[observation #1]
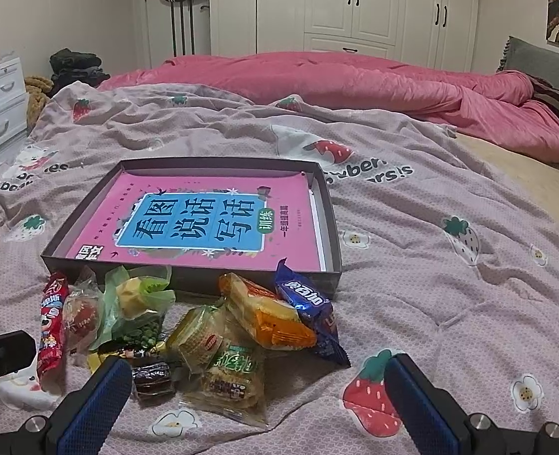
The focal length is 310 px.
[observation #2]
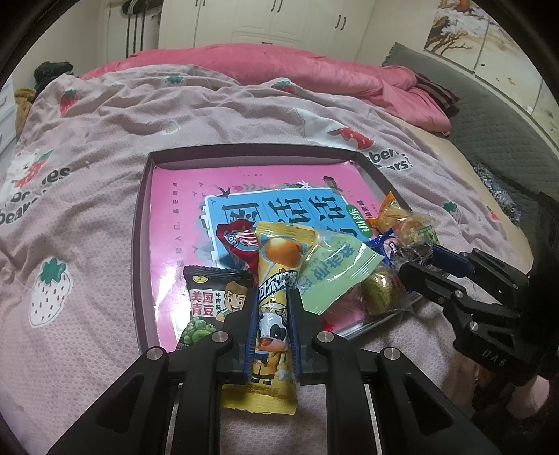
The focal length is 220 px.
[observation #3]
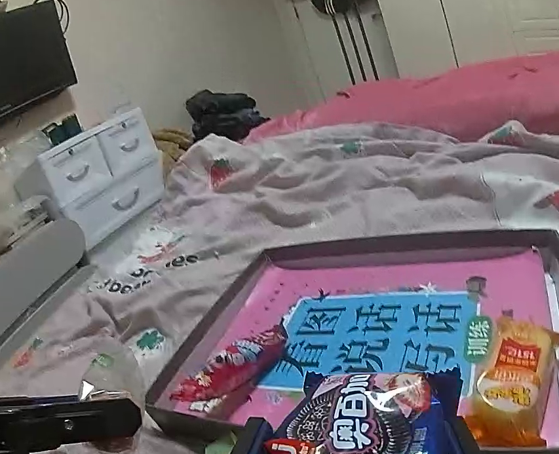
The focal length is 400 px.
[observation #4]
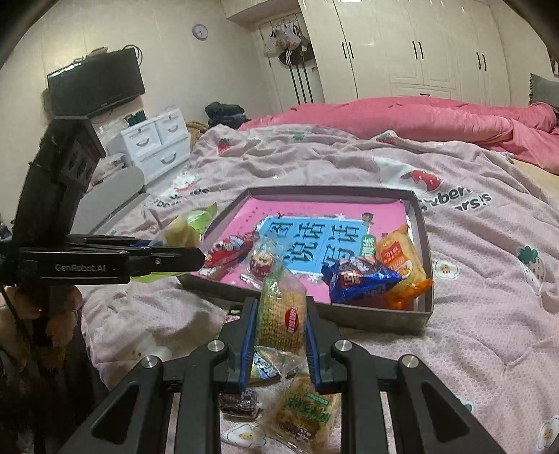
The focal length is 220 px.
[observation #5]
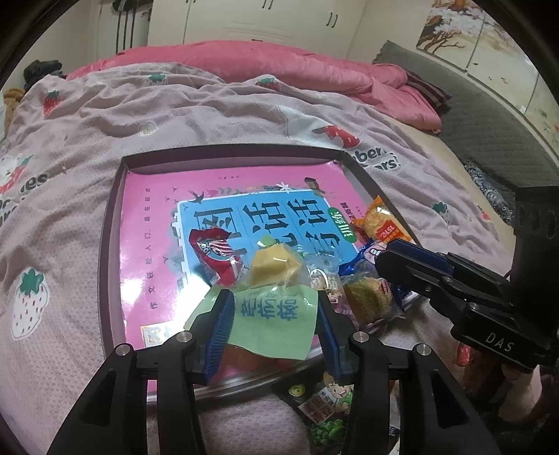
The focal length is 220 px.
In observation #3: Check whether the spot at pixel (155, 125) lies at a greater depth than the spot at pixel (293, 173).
yep

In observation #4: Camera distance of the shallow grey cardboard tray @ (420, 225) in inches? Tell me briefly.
Looks like 9.7 in.

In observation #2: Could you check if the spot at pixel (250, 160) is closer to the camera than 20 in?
yep

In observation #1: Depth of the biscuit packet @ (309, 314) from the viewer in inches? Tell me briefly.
Somewhere near 7.4 in.

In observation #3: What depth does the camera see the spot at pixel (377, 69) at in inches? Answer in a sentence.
The spot at pixel (377, 69) sits about 122.5 in away.

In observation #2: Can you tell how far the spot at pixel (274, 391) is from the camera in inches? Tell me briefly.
3.4 in.

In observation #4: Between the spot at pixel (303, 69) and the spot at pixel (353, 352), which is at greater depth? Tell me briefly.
the spot at pixel (303, 69)

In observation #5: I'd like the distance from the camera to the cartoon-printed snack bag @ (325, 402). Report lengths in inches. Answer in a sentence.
It's about 4.4 in away.

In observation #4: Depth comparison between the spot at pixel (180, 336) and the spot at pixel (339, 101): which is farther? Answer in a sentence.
My answer is the spot at pixel (339, 101).

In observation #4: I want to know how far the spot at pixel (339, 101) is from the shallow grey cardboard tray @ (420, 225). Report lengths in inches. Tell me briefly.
About 100.0 in.

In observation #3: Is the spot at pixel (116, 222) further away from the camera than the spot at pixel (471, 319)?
yep

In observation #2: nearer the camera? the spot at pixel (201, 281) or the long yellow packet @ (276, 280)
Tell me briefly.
The long yellow packet @ (276, 280).

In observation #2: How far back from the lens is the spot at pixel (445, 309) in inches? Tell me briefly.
Somewhere near 4.1 in.

